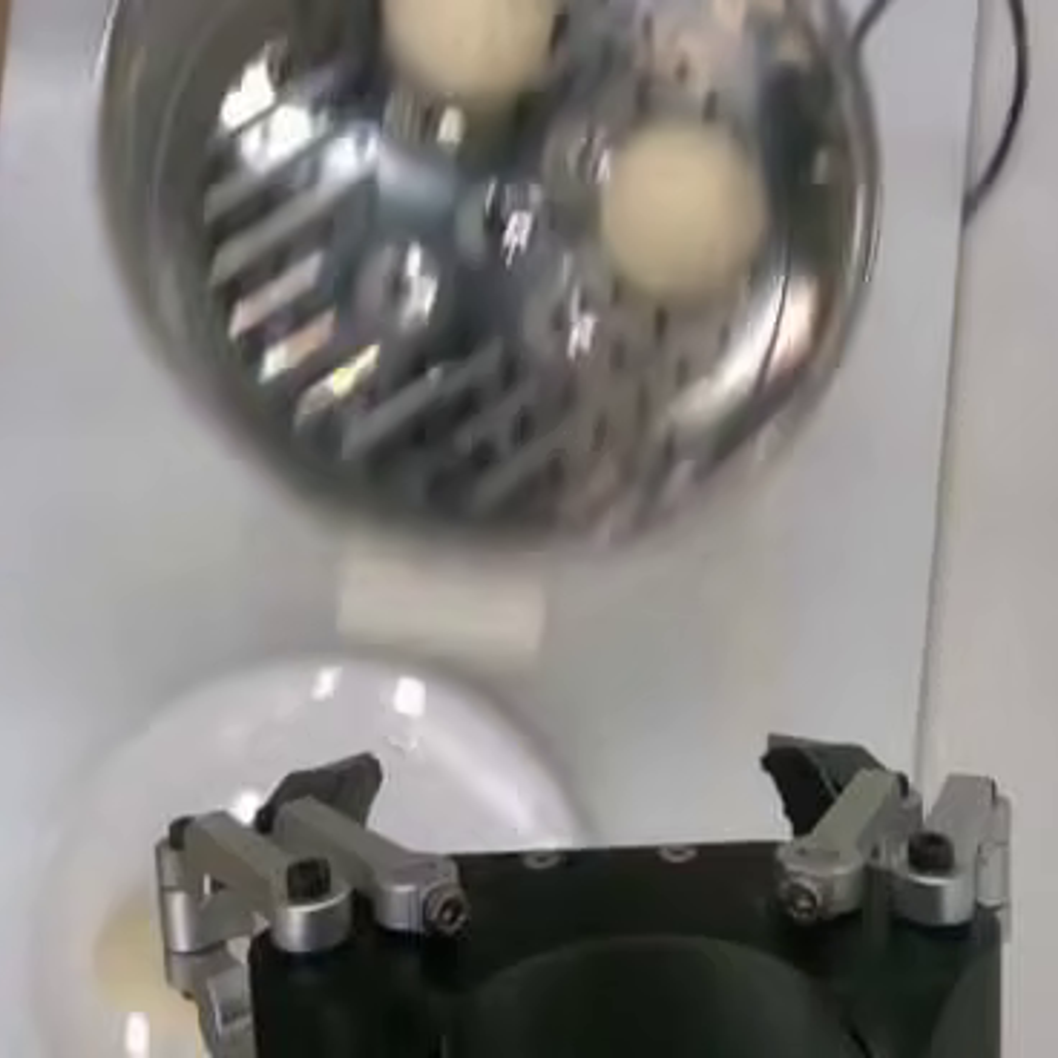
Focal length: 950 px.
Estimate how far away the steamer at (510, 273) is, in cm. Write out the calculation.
True size ≈ 29.2 cm
Endpoints: (127, 273), (866, 273)
Size in pixels = 866 - 127 = 739 px
Distance = focal length · true size / size in pixels = 950 · 29.2 / 739 = 37.5 cm
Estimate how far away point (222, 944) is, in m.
0.175
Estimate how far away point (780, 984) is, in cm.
13.2
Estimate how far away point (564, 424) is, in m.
0.421
